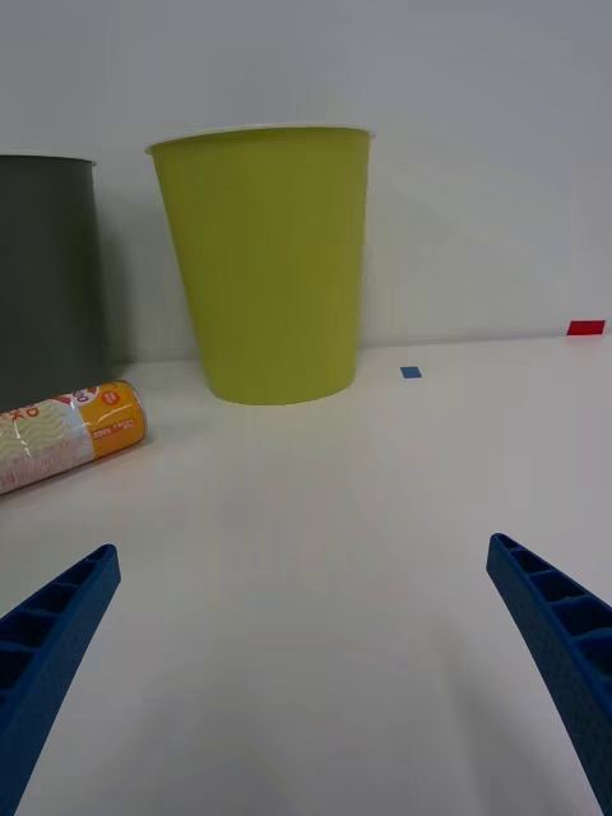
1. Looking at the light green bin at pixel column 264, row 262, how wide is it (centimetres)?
17.1 cm wide.
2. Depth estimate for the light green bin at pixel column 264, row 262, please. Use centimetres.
Its depth is about 41.2 cm.
